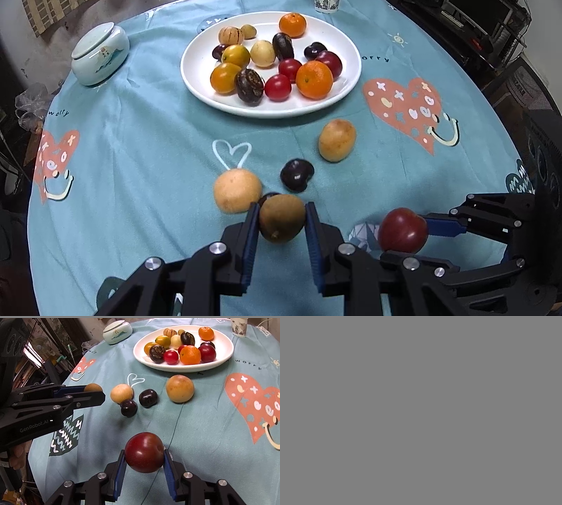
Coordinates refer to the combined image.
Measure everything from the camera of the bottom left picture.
Q: How wide is the dark red plum at 144,452, so I know how far to open the claw? Roughly is fine.
A: 36 millimetres
Q: Could you estimate how far the dark red plum at 144,452 is from the camera? Roughly is fine.
A: 97 millimetres
